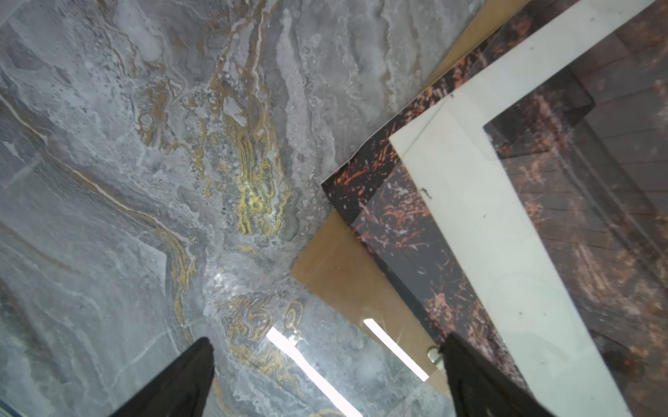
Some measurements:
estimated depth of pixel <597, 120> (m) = 0.143
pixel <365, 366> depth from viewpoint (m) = 0.143
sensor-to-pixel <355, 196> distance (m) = 0.132
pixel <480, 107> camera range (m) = 0.135
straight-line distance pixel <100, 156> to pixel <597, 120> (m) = 0.286
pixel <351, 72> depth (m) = 0.131
